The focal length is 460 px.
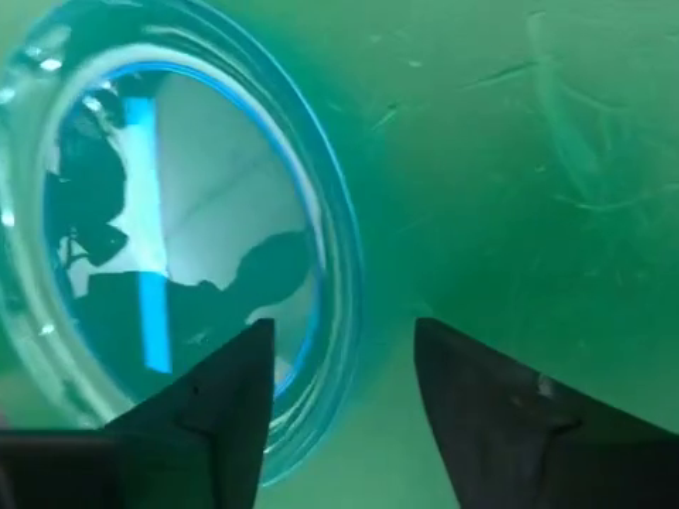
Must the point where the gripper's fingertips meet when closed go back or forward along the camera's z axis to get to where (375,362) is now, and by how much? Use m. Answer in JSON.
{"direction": "forward", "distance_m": 0.020}

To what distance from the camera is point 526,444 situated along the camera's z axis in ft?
0.212

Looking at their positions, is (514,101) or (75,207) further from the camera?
(75,207)

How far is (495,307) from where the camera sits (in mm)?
112

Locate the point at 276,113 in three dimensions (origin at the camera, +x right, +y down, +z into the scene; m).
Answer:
(-0.017, -0.037, 0.121)

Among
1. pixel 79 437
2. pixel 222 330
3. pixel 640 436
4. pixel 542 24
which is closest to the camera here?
pixel 79 437

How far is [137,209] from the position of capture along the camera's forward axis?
14.8 cm

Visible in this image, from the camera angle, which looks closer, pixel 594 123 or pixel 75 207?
pixel 594 123

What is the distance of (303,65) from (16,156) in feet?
0.420

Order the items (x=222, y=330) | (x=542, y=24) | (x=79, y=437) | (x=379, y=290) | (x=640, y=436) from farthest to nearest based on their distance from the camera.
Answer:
(x=222, y=330), (x=379, y=290), (x=542, y=24), (x=640, y=436), (x=79, y=437)

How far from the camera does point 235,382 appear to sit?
70 mm

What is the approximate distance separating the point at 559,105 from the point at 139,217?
0.124 metres

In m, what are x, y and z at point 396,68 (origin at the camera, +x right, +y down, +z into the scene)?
(0.013, -0.044, 0.109)

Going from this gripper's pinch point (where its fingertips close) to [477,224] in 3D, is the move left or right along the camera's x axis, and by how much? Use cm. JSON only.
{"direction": "right", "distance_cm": 3.1}

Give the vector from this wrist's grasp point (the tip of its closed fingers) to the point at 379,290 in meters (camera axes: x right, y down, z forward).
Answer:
(0.010, -0.010, 0.015)

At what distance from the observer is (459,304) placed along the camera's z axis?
0.380ft

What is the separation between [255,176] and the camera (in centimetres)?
12.8

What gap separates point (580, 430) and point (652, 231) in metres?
0.055

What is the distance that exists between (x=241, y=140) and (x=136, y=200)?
4.7 cm

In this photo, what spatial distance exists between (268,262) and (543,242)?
72mm

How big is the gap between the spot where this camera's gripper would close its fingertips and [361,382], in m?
0.030

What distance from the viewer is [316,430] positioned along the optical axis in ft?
0.473

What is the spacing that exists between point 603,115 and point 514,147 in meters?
0.017

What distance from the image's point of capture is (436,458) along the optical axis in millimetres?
128

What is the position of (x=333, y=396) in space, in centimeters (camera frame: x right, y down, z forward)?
(-0.2, 4.3, 13.8)

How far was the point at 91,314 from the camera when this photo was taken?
0.563 ft

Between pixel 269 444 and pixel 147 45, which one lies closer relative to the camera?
pixel 147 45
